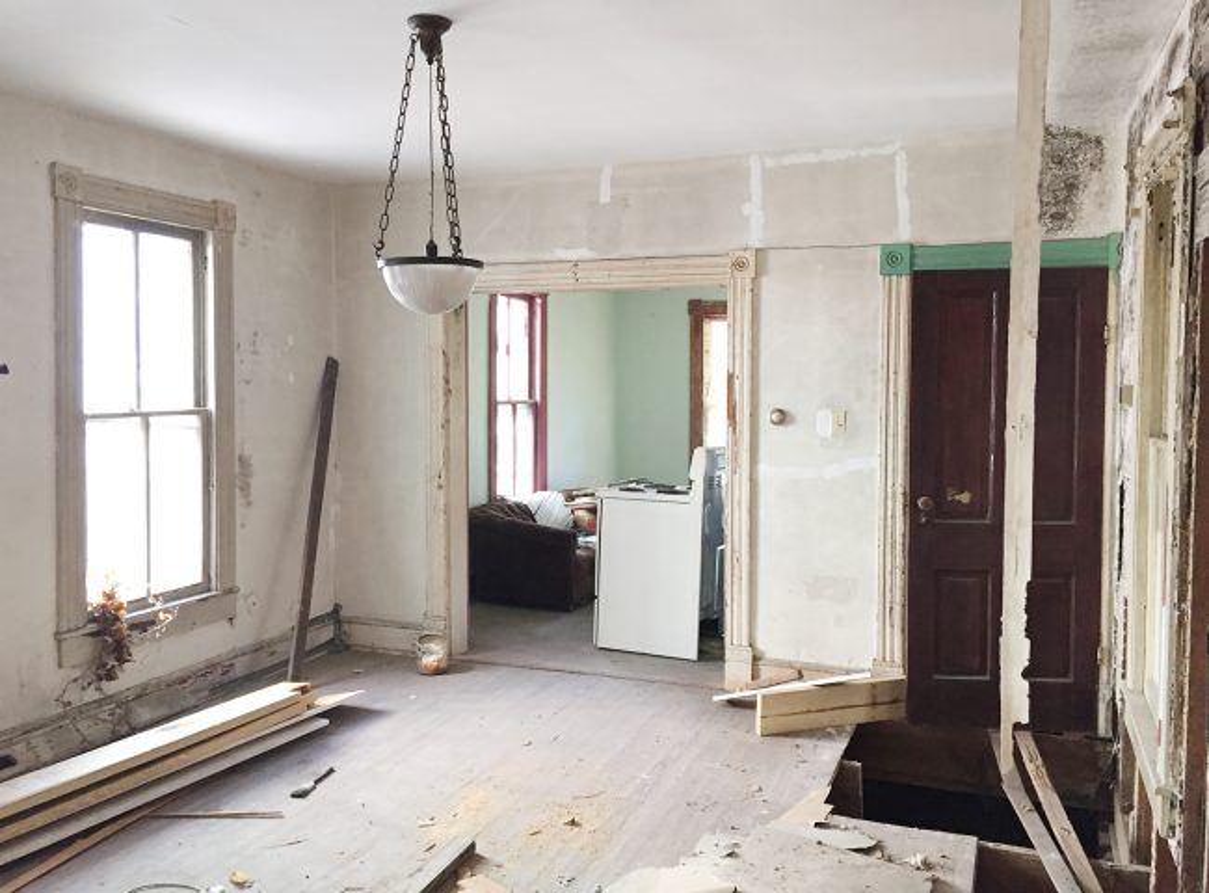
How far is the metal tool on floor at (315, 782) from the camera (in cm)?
416.2
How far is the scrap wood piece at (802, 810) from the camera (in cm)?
388.8
